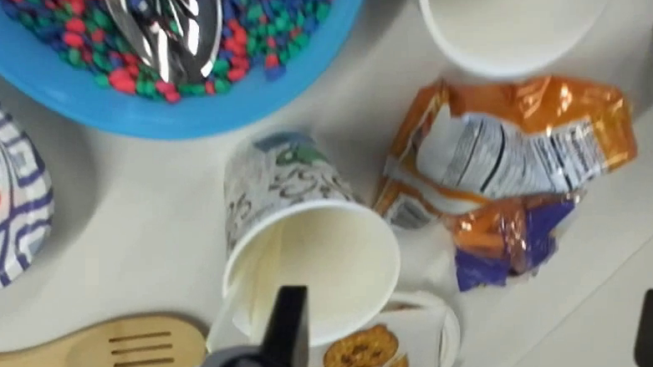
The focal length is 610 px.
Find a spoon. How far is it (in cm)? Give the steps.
Pixel: (199, 18)
Edges: (112, 17), (221, 17)
Size in pixels = 221 - 112 = 109 px
Real size ≈ 4.6 cm
Distance = focal length * real size / size in pixels = 610 * 4.6 / 109 = 25.7 cm
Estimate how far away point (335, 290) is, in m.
0.335
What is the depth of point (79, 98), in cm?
27.1
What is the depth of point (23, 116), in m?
0.321
